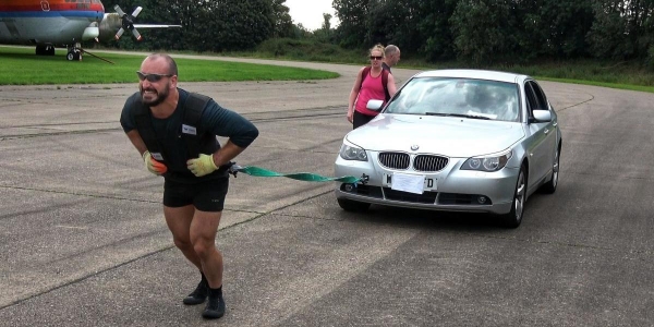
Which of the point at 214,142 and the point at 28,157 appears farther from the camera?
the point at 28,157

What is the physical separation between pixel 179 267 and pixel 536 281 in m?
2.71

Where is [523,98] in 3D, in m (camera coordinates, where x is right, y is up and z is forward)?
(2.26, 0.74, 9.88)

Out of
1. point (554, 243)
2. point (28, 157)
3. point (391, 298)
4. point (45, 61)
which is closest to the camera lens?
point (391, 298)

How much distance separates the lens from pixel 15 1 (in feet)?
153

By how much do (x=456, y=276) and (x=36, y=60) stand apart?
4179 cm

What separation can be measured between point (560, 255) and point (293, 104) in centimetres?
1832

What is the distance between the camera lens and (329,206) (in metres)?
9.34

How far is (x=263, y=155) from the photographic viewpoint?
13.4m

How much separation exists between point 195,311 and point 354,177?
3.27 metres

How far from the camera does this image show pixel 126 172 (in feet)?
36.2

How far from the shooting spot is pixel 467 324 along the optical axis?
540 centimetres

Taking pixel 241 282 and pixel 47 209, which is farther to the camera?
pixel 47 209

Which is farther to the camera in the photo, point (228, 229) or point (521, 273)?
point (228, 229)

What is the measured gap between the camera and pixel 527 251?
755 centimetres

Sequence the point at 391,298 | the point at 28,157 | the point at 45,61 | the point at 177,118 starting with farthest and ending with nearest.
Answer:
the point at 45,61, the point at 28,157, the point at 391,298, the point at 177,118

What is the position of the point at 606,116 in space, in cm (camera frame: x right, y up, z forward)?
(831, 141, 2559)

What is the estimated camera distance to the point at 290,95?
96.4ft

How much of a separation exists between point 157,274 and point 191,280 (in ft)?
1.00

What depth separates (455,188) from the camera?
26.7 feet

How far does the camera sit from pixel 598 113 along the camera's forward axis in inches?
1039

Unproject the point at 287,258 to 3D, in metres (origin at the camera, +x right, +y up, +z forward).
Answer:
(-0.32, -0.77, 6.93)

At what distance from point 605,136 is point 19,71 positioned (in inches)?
918
